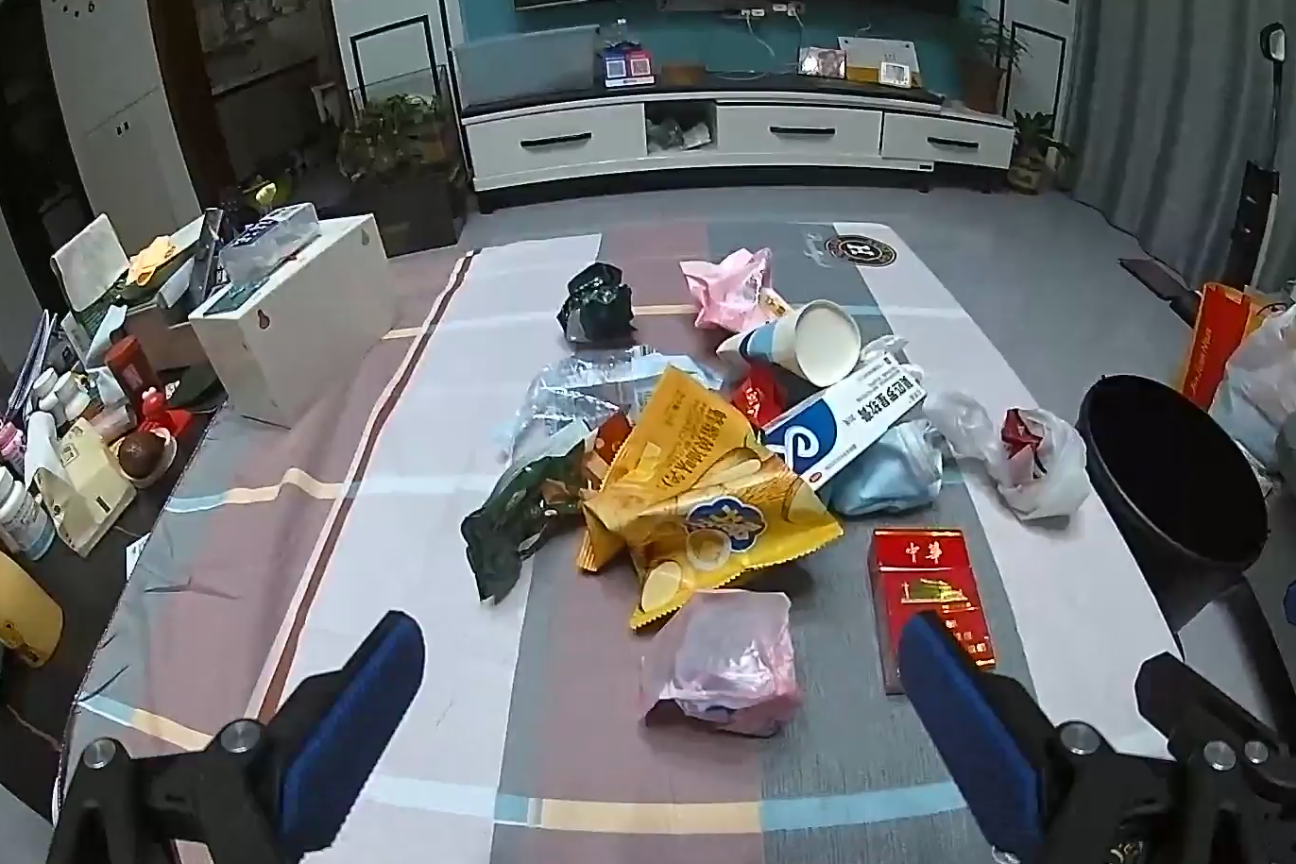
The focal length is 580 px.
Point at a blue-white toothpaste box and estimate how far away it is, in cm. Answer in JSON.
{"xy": [836, 423], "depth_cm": 32.3}
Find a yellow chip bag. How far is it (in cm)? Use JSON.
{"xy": [706, 508], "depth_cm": 27.4}
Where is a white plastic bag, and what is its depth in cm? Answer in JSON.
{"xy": [1041, 482], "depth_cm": 30.5}
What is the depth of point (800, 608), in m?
0.30
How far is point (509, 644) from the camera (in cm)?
29.5
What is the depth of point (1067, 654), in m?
0.26
